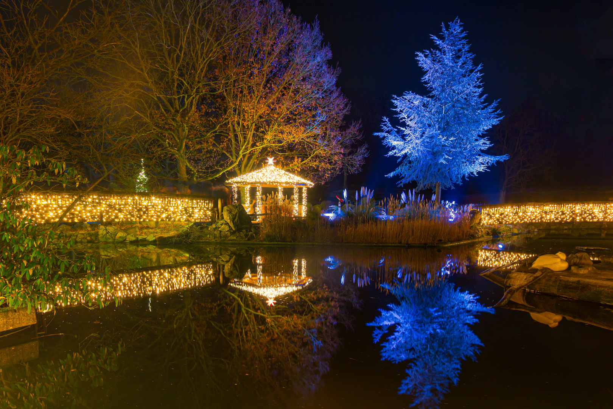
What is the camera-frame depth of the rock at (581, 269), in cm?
554.3
